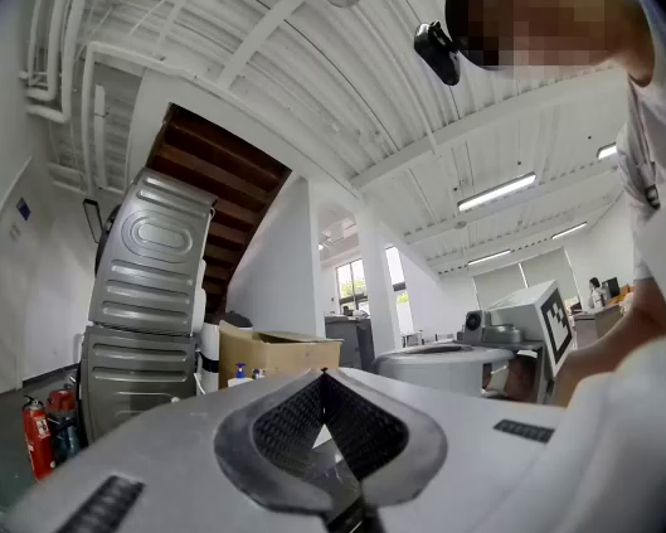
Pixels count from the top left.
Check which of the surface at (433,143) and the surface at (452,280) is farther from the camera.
The surface at (452,280).
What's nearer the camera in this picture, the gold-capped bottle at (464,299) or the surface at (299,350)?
Not in this picture.
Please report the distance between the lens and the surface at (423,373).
0.4 feet.
